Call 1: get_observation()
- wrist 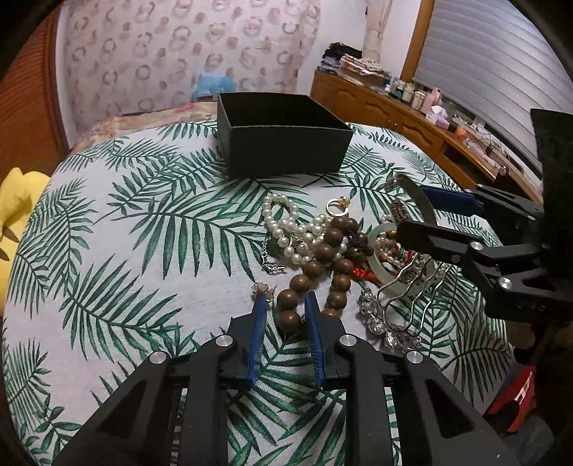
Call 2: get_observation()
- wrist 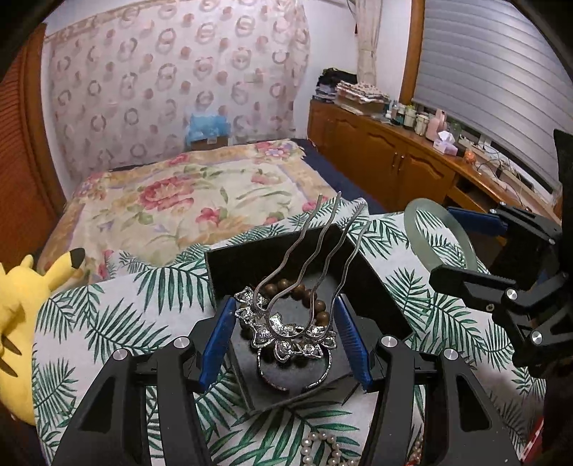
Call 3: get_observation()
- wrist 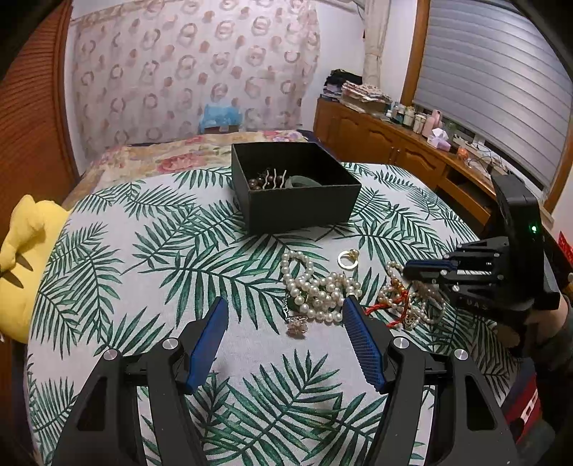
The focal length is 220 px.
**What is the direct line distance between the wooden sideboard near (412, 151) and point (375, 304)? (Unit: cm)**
Straight line: 138.4 cm.

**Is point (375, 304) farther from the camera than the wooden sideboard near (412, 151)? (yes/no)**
no

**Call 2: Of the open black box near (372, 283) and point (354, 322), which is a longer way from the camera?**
The open black box near (372, 283) is further away.

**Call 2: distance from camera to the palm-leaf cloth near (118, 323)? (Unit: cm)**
16.7 cm.

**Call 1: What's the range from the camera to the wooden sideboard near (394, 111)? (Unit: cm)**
Estimated at 115.3 cm.

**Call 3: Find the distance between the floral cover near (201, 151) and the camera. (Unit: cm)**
Roughly 108.2 cm from the viewpoint.

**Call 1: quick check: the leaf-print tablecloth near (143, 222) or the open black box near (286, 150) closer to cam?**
It looks like the leaf-print tablecloth is nearer.

